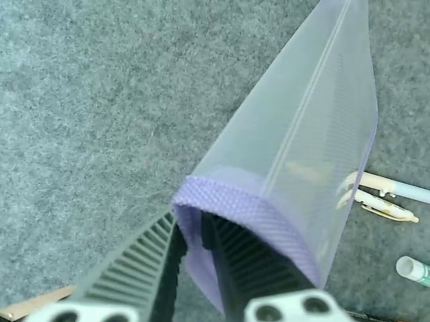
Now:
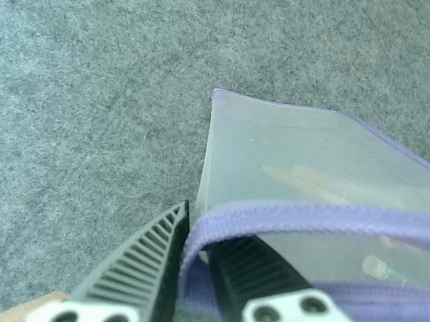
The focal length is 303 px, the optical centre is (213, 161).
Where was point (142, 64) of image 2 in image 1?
[147, 46]
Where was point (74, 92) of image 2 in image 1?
[73, 85]
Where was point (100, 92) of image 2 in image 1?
[101, 83]
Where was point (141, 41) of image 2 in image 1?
[145, 18]
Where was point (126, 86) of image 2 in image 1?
[130, 75]
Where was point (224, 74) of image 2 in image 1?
[247, 53]
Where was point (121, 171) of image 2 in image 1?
[128, 171]
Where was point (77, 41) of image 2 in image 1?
[71, 22]
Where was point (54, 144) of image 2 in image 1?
[56, 144]
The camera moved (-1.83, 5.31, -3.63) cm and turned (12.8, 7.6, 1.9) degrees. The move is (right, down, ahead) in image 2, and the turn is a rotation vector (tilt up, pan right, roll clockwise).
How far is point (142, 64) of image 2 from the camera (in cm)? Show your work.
Same point in image 1: (147, 46)
Lens distortion: small
Corrected for the turn = (147, 46) rotated by (-12.8, -7.6, -1.9) degrees = (106, 119)
Disparity in y = 119 − 64 = 55 px
Pixels from centre = 119 − 161 = -42 px
Depth = (focal length × move down − pixels from centre × move ahead) ÷ disparity = (303 × 5.31 − (-42) × (-3.63)) ÷ 55 = (1608.93 − 152.46) ÷ 55 = 1456.47 ÷ 55 = 26.5 cm
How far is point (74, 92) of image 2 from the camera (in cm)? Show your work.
Same point in image 1: (73, 85)
Lens distortion: small
Corrected for the turn = (73, 85) rotated by (-12.8, -7.6, -1.9) degrees = (24, 157)
Disparity in y = 157 − 92 = 65 px
Pixels from centre = 157 − 161 = -4 px
Depth = (focal length × move down − pixels from centre × move ahead) ÷ disparity = (303 × 5.31 − (-4) × (-3.63)) ÷ 65 = (1608.93 − 14.52) ÷ 65 = 1594.41 ÷ 65 = 24.5 cm
